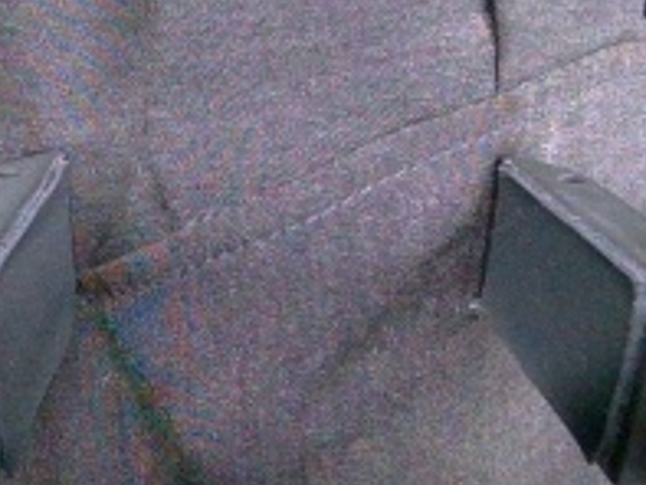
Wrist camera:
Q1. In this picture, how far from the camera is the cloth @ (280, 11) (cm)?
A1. about 10.2 centimetres

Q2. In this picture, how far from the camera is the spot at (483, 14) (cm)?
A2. about 10.9 centimetres

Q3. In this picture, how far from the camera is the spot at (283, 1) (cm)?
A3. about 10.2 centimetres

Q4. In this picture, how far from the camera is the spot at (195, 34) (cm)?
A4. about 10.1 centimetres

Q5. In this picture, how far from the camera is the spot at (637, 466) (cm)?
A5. about 8.2 centimetres

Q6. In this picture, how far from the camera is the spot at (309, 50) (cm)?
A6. about 10.4 centimetres

